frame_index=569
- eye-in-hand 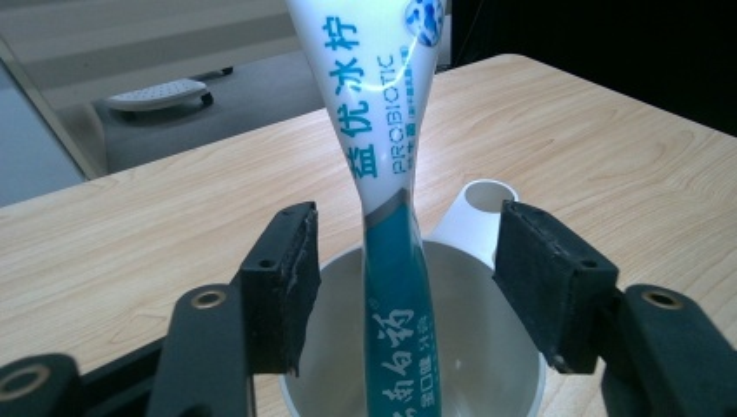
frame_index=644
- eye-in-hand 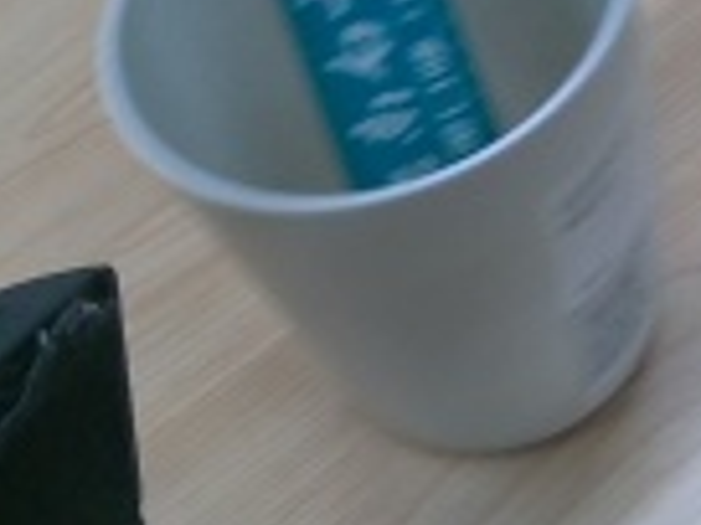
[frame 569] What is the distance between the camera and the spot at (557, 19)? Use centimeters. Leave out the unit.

106.7

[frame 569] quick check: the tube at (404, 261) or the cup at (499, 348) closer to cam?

tube

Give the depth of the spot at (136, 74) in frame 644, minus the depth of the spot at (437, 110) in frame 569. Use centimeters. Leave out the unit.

-24.0

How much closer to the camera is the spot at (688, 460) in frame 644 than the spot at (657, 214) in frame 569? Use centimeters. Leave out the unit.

6.6

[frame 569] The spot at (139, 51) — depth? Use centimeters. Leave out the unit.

111.8

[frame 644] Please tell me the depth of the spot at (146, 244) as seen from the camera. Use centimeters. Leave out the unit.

27.2

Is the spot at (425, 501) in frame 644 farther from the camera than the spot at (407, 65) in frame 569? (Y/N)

Y

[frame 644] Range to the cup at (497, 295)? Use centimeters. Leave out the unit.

16.1

